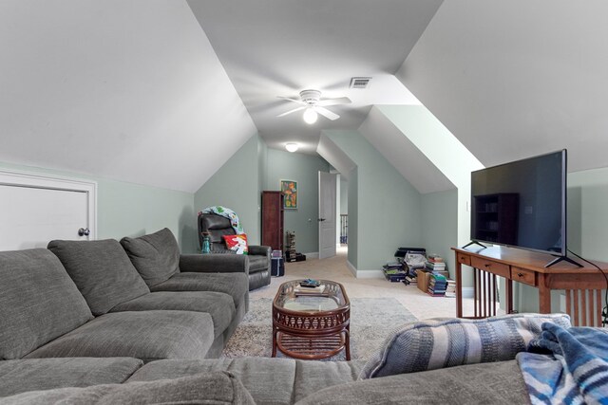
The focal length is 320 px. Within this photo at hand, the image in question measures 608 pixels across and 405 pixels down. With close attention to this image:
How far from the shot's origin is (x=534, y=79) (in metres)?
1.95

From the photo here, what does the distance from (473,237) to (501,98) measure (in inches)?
53.0

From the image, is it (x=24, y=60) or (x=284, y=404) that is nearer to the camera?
(x=284, y=404)

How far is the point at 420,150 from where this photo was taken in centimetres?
411

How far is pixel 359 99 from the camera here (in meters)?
3.90

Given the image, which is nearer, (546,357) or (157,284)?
(546,357)

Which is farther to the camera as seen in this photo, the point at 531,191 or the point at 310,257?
the point at 310,257

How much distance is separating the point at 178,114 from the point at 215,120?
2.63 feet

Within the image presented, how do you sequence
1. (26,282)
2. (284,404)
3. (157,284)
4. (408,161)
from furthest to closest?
1. (408,161)
2. (157,284)
3. (26,282)
4. (284,404)

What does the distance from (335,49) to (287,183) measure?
4.72 m

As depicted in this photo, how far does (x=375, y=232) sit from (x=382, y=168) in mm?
1082

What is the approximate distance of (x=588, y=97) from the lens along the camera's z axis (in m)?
1.77

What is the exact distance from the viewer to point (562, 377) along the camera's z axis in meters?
0.51

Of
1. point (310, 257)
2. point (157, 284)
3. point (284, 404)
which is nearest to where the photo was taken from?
point (284, 404)

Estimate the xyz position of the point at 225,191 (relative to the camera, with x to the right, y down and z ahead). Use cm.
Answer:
(-130, -19, 527)

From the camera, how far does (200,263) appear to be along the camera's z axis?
10.5 feet

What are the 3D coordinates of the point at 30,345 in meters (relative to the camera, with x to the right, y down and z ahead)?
(-1.17, 0.62, 1.36)

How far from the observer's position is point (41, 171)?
2.16 meters

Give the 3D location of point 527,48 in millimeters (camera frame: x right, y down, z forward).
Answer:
(1294, -890, 1838)

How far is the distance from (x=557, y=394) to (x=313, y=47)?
108 inches

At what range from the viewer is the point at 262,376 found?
0.96 metres

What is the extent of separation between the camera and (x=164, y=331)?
1.58 meters

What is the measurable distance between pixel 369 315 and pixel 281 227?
10.3 ft
